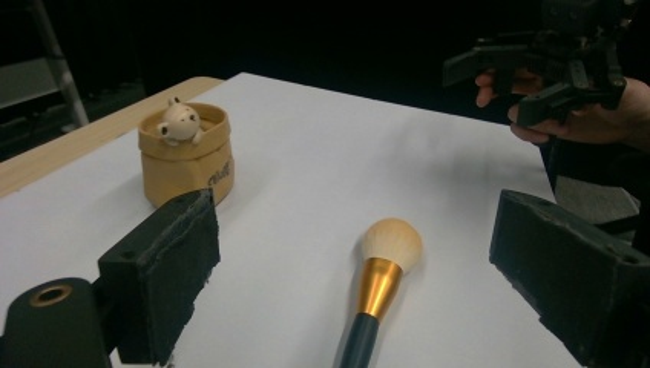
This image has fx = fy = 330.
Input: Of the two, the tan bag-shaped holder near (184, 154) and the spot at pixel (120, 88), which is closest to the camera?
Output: The tan bag-shaped holder near (184, 154)
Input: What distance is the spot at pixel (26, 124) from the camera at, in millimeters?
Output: 1574 mm
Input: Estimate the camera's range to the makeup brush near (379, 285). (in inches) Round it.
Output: 9 in
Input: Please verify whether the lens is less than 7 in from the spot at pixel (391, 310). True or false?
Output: False
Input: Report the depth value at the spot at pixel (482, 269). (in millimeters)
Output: 279 mm
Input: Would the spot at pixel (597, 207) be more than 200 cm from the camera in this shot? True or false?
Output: False
